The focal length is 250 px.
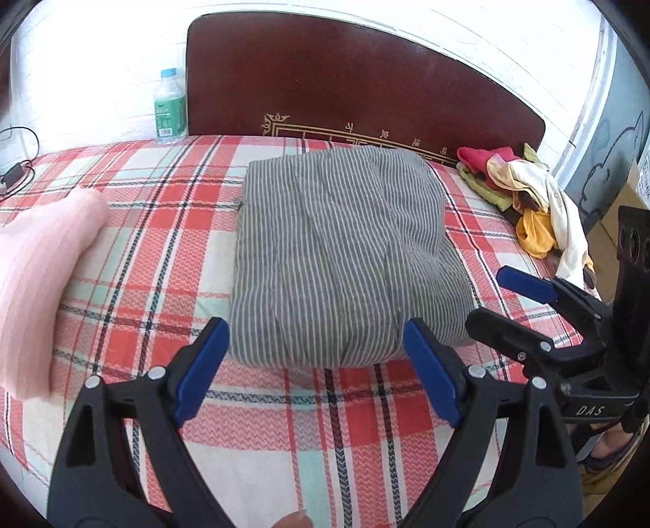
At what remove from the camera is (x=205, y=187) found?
0.280 meters

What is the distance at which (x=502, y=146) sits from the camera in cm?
42.8

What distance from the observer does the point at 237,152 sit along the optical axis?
354 mm

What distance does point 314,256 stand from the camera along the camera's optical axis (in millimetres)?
174

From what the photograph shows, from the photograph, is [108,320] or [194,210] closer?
[108,320]

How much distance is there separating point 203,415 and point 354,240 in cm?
16.0

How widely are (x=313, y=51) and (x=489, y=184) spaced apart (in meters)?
0.397

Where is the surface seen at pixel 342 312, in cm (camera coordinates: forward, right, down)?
(14.9, 1.5, 3.1)

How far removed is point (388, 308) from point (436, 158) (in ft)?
1.474

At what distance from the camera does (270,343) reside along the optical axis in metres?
0.141

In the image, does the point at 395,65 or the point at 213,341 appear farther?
the point at 395,65

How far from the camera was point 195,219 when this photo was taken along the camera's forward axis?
239 millimetres

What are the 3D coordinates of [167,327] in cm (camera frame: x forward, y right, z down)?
(15.9, -11.3, 4.9)

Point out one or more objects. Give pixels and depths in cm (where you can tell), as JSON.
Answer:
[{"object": "striped garment", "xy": [341, 252], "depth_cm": 17.5}, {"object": "plaid bed", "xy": [134, 228], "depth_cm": 21.9}, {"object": "pink garment", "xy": [37, 284]}]

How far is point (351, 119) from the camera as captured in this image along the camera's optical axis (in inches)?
15.58

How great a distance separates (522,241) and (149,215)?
1.781 ft

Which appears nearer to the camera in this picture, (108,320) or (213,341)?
(213,341)

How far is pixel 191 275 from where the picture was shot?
19.3 cm
